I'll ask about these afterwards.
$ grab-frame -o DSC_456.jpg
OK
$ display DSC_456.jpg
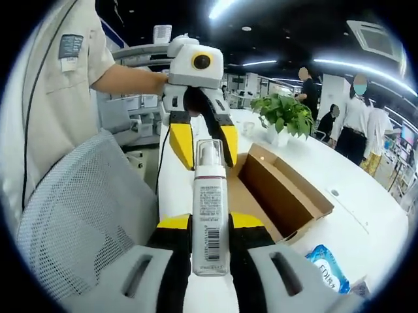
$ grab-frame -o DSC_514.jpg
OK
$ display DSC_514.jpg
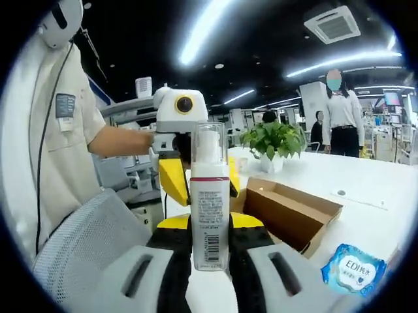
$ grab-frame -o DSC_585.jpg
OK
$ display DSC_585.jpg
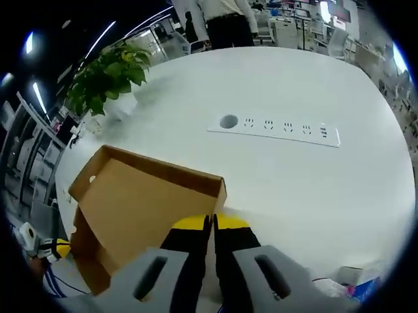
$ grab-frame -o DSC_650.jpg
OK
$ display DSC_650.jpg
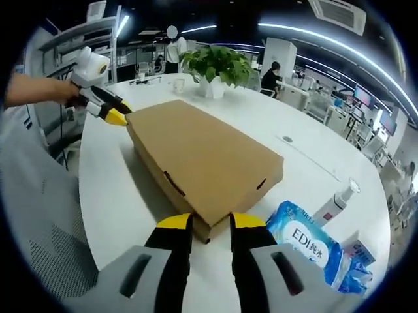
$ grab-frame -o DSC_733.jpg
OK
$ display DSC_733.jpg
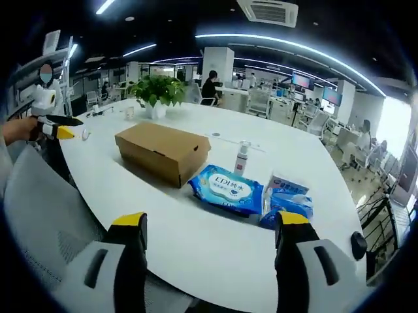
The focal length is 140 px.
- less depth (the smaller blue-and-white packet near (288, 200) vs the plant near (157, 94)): smaller blue-and-white packet
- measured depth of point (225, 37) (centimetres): 347.3
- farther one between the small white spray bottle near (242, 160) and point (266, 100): point (266, 100)
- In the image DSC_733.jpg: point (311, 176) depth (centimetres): 43.4
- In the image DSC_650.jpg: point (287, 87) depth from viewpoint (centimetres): 244.7
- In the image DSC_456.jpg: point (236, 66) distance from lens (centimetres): 518.4
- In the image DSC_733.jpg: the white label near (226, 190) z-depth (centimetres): 31.9
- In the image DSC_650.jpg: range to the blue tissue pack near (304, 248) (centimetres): 12.7
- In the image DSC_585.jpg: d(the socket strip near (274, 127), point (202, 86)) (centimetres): 28.0
